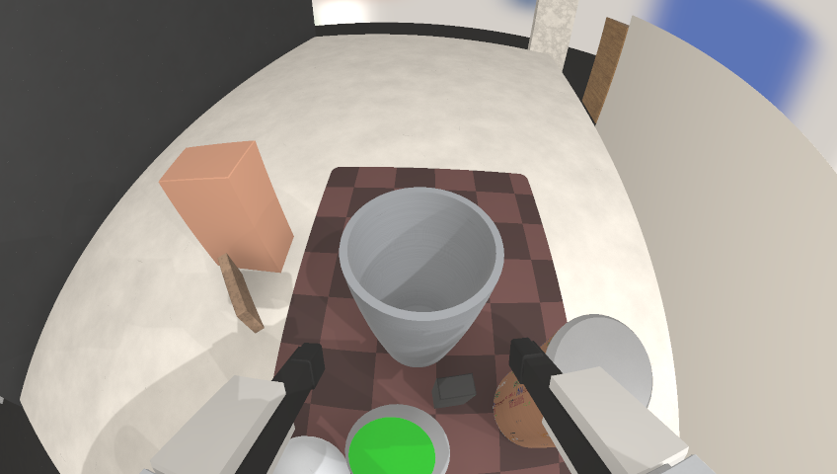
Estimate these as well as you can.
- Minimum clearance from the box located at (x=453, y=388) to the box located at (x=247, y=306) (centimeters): 16.1 centimeters
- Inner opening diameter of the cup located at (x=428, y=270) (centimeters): 7.5 centimeters
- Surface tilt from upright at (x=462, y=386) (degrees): 90°
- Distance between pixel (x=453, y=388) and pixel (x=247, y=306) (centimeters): 18.2 centimeters
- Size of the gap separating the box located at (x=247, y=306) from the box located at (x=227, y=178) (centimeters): 0.6 centimeters
